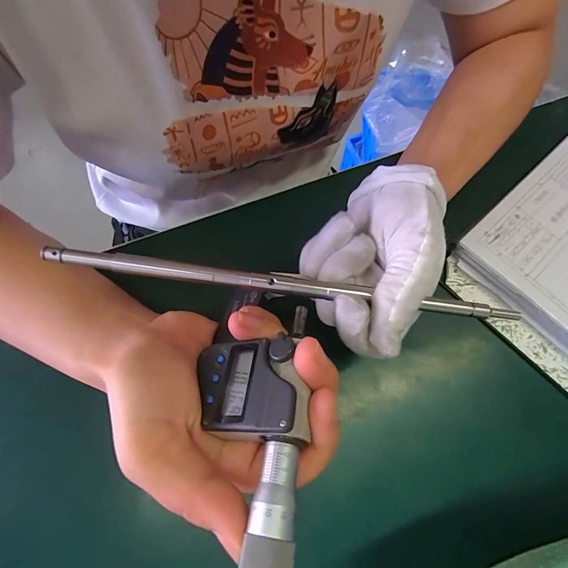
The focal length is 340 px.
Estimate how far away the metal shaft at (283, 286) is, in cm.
17.2
